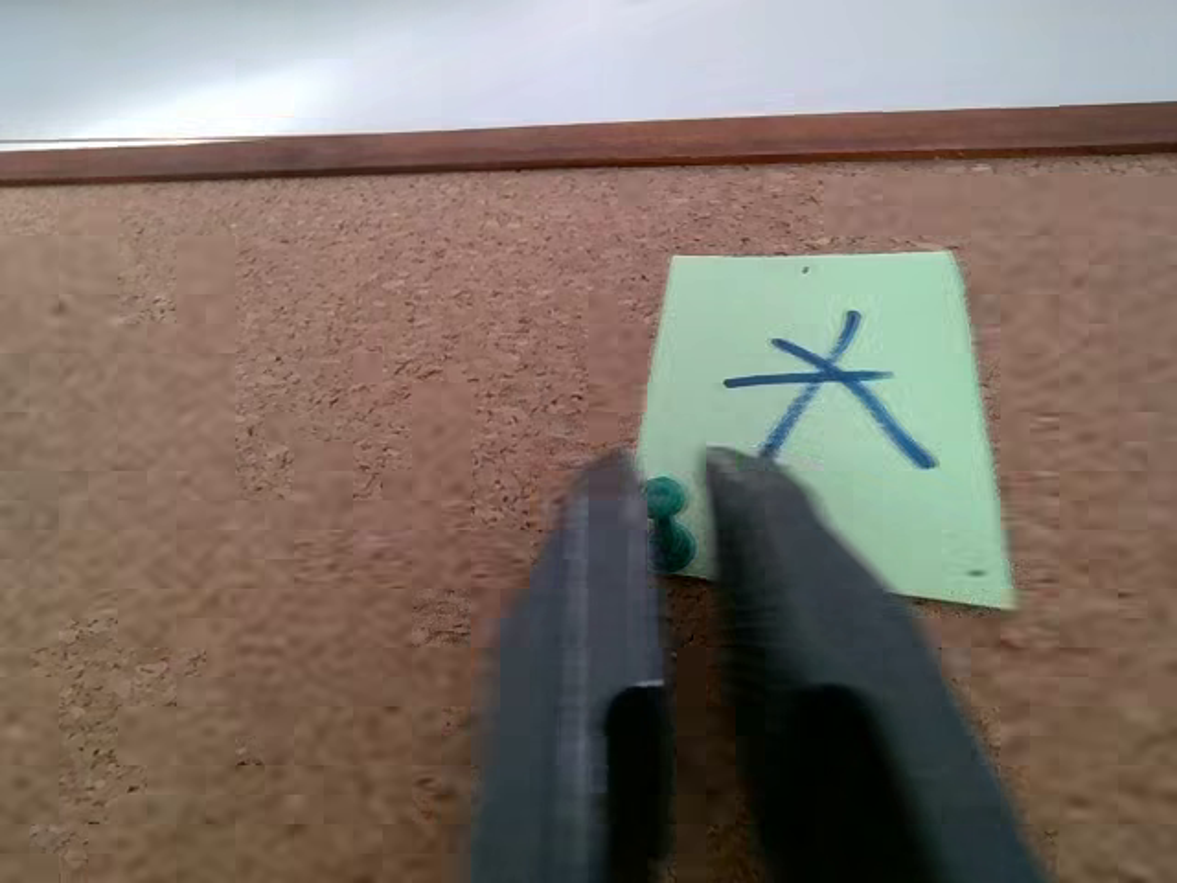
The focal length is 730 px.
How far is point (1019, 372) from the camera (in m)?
0.12
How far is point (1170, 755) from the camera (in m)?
0.08
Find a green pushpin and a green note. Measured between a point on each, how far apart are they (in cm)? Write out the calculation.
Green pushpin: pixel (666, 525), depth ≈ 9.7 cm
Green note: pixel (828, 424), depth ≈ 11.8 cm
Gap across the image ≈ 3.2 cm
Depth gap = 11.8 − 9.7 = 2.1 cm
Distance = √(gap across the image² + depth gap²) = √(3.2² + 2.1²) = 3.8 cm
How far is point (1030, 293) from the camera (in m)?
0.13
